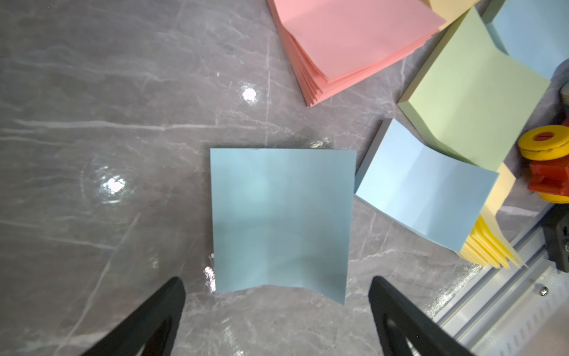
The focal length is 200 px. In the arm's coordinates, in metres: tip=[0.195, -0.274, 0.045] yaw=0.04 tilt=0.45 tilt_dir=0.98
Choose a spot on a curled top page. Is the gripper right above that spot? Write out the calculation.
Curled top page: pixel (346, 35)
Spot straight below the gripper: (267, 260)
Offset right in the picture ~ 0.041 m
Offset up in the picture ~ 0.115 m
Picture right, in the arm's axes = (cos(yaw), sin(yaw)) = (cos(0.04), sin(0.04)) = (0.999, 0.040)
Picture up, in the arm's axes = (-sin(yaw), cos(yaw)) = (-0.040, 0.999)
Move = offset right * picture right + offset up * picture up = 0.041 * (0.999, 0.040) + 0.115 * (-0.040, 0.999) = (0.036, 0.117) m
New position = tip + move = (0.195, -0.274) + (0.036, 0.117) = (0.231, -0.157) m
Length of the move = sqrt(0.036**2 + 0.117**2) = 0.122 m
Lined up (within 0.02 m)? 0.122 >= 0.02, so no
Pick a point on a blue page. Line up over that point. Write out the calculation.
Blue page: pixel (283, 193)
Spot straight below the gripper: (267, 260)
Offset right in the picture ~ 0.010 m
Offset up in the picture ~ 0.038 m
Picture right, in the arm's axes = (cos(yaw), sin(yaw)) = (cos(0.04), sin(0.04)) = (0.999, 0.040)
Picture up, in the arm's axes = (-sin(yaw), cos(yaw)) = (-0.040, 0.999)
Move = offset right * picture right + offset up * picture up = 0.010 * (0.999, 0.040) + 0.038 * (-0.040, 0.999) = (0.008, 0.038) m
New position = tip + move = (0.195, -0.274) + (0.008, 0.038) = (0.203, -0.236) m
Length of the move = sqrt(0.008**2 + 0.038**2) = 0.039 m
Lined up before the move (within 0.02 m)? 0.039 >= 0.02, so no
